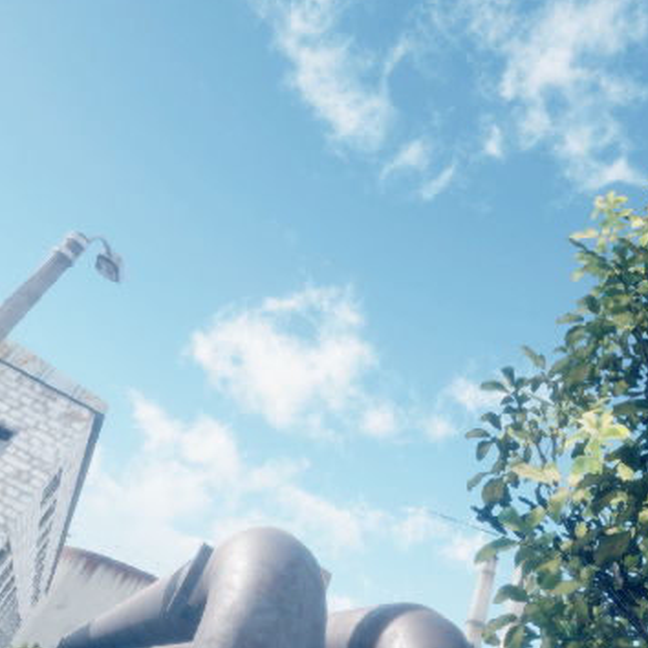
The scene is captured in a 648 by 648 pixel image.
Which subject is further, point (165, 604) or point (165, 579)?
point (165, 579)

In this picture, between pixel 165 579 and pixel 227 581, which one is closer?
pixel 227 581

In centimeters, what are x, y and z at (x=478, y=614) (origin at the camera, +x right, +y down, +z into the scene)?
(1839, 3433, 6489)

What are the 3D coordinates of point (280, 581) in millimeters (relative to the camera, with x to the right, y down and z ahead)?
(-186, 1192, 2633)

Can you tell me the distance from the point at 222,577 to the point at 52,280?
6347 millimetres

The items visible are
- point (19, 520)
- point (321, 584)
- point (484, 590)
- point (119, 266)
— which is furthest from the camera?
point (484, 590)

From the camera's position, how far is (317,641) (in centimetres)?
251

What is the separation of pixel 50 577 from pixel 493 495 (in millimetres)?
62975

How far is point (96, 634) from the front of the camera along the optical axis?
27.3 ft

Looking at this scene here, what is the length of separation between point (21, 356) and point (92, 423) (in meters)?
3.02

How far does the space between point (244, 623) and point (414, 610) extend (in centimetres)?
130

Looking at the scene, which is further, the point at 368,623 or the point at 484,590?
the point at 484,590

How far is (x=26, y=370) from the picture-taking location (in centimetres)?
1880

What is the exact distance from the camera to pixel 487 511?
3037 millimetres

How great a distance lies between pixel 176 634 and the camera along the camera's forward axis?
4.20m

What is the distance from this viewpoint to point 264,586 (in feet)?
8.49

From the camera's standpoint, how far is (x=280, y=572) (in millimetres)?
2689

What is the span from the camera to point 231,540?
10.5ft

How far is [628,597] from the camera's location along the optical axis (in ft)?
8.23

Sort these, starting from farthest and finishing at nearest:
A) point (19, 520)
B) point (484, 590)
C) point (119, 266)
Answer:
point (484, 590) > point (19, 520) > point (119, 266)

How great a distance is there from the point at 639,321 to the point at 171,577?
363 centimetres

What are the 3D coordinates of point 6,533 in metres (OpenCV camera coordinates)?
(-8.71, 5.92, 16.78)

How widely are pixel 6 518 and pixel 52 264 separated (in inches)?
475
